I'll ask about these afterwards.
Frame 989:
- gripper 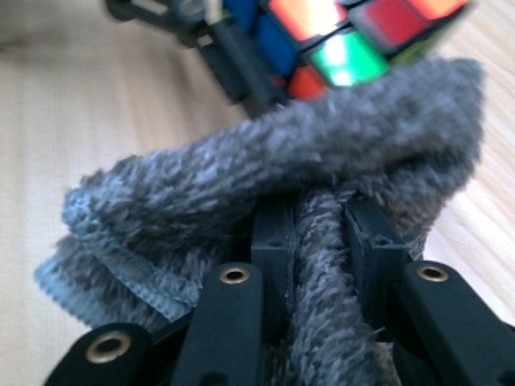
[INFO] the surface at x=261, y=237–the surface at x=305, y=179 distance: 2.1 cm.
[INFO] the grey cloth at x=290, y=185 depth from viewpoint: 9.0 cm.
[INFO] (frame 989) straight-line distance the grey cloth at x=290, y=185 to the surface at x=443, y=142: 4.1 cm.
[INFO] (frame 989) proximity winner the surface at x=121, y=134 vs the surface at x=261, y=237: The surface at x=261, y=237.
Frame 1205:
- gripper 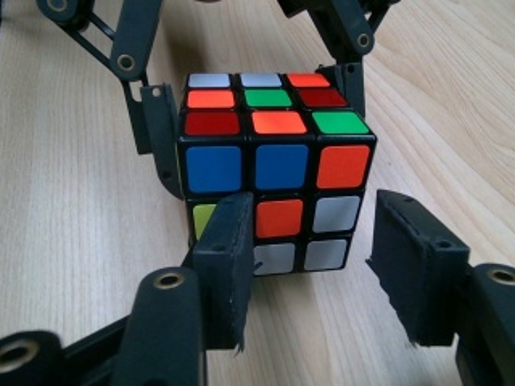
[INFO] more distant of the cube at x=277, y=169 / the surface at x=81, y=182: The surface at x=81, y=182.
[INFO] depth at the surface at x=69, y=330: 13.1 cm.
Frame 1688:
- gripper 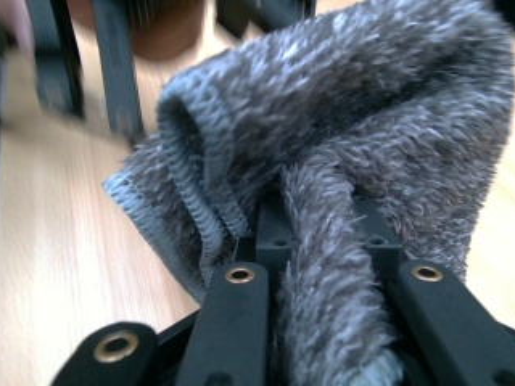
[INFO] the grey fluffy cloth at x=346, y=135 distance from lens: 9.0 cm.
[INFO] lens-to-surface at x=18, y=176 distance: 24.3 cm.
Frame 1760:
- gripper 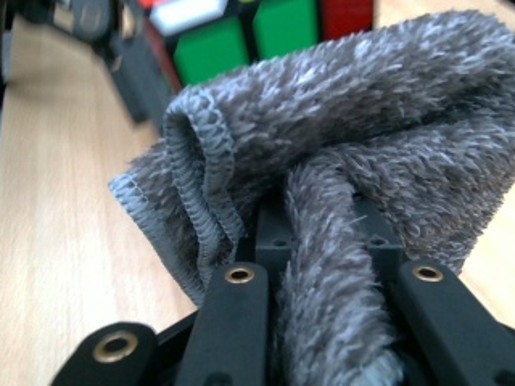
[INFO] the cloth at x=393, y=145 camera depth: 8.9 cm.
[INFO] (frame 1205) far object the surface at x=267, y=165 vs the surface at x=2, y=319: The surface at x=2, y=319.
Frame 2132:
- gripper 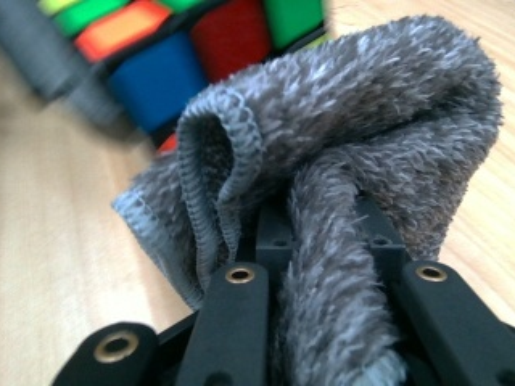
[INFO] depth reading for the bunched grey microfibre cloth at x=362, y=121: 8.6 cm.
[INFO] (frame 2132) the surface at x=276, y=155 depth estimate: 7.9 cm.
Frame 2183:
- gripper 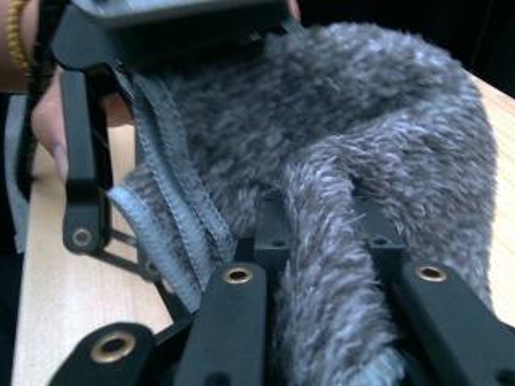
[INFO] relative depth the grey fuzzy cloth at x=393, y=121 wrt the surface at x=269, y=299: 2.2 cm.
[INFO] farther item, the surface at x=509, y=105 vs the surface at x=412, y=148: The surface at x=509, y=105.
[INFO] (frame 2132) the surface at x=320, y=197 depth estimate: 8.1 cm.
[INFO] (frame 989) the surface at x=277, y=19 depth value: 11.6 cm.
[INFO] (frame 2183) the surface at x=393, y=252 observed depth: 7.5 cm.
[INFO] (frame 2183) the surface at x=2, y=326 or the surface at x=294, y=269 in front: The surface at x=294, y=269.
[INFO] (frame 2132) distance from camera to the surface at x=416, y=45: 8.2 cm.
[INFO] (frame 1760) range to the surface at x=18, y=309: 16.9 cm.
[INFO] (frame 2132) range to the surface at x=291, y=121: 7.6 cm.
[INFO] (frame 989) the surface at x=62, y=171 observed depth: 20.2 cm.
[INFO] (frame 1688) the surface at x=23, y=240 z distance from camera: 21.0 cm.
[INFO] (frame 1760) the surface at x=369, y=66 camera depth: 7.7 cm.
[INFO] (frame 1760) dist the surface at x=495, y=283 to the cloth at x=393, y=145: 15.6 cm.
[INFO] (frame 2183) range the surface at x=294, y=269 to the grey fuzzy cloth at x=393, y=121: 4.9 cm.
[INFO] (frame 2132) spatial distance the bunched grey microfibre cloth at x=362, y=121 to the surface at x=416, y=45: 2.2 cm.
